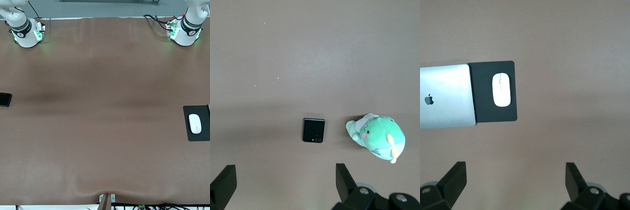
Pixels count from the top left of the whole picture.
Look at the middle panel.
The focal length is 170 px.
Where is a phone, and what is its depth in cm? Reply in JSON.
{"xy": [313, 130], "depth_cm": 58.5}
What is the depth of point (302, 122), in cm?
59.2
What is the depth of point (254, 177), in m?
0.63
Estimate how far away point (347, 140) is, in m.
0.60
